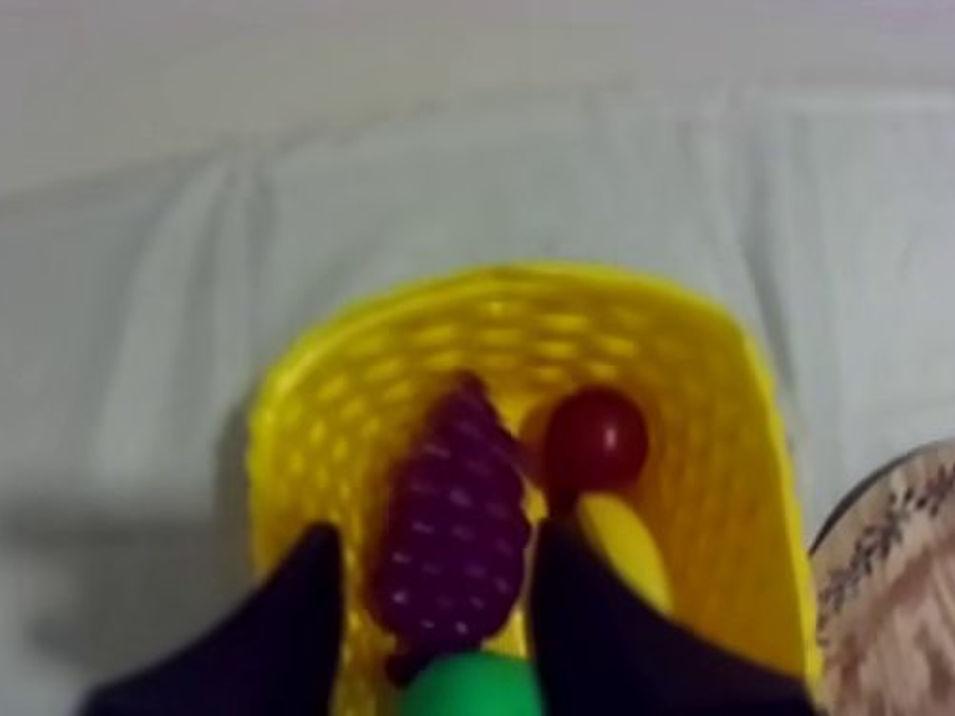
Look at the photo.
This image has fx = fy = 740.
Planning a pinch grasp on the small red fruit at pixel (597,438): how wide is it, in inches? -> around 2.0 in
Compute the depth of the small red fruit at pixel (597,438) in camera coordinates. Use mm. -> around 310 mm
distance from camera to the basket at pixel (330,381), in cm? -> around 26.9 cm
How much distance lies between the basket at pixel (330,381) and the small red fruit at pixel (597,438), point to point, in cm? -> around 11.9 cm
